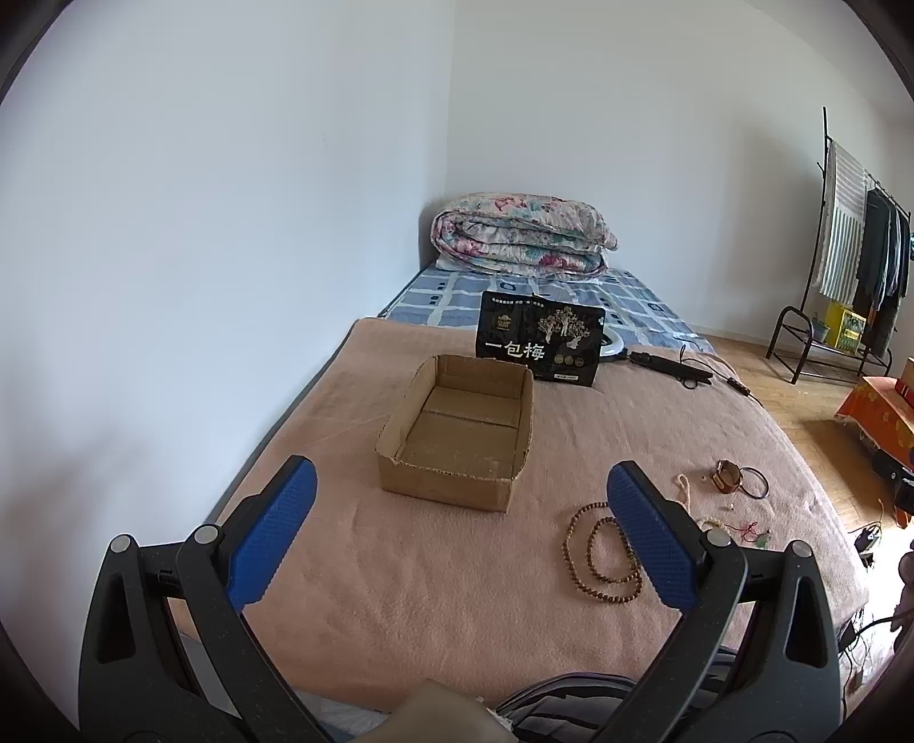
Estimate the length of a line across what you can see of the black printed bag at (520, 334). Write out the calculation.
Actual span ~ 23.4 cm
Opposite edges: (477, 327), (599, 348)
Apparent span = sqrt((599 - 477)**2 + (348 - 327)**2) = 124 px
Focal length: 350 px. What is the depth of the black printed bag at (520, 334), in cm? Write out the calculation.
Distance = focal length * actual span / apparent span = 350 * 23.4 / 124 = 66.0 cm
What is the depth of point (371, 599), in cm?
28.1
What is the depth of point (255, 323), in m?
0.44
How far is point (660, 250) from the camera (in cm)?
167.6
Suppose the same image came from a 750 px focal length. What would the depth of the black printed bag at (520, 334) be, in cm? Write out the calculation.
Distance = focal length * actual span / apparent span = 750 * 23.4 / 124 = 141.5 cm
